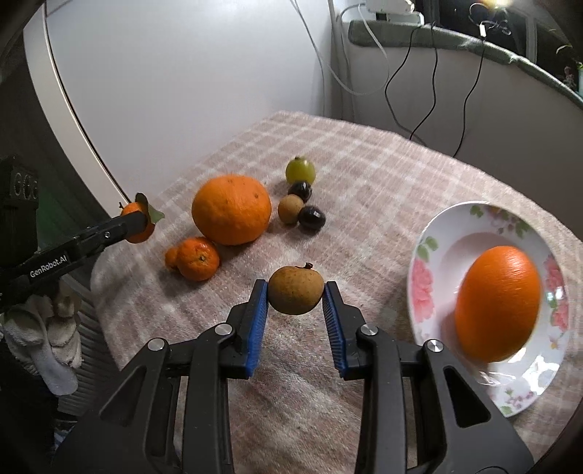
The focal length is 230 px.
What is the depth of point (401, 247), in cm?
18.1
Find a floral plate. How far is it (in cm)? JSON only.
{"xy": [466, 229], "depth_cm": 15.2}
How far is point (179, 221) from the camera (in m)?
0.252
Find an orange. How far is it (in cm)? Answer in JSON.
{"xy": [231, 206], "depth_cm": 17.7}
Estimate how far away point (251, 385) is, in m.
0.127
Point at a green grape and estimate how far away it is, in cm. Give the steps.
Pixel: (300, 170)
Edge pixels: (285, 169), (315, 170)
Size in the image = √((315 − 285)² + (170 − 169)²) = 30 px
True size ≈ 3.3 cm
Distance from the camera = focal length × true size / size in the image = 230 × 3.3 / 30 = 25.3 cm
